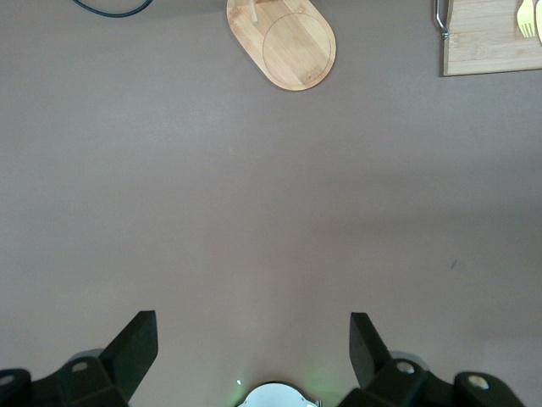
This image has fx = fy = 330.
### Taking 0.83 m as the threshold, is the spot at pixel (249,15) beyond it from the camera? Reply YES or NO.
NO

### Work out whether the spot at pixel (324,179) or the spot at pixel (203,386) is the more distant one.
The spot at pixel (203,386) is more distant.

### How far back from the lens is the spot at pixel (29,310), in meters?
Depth: 0.706 m.

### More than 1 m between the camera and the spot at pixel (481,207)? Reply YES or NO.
NO

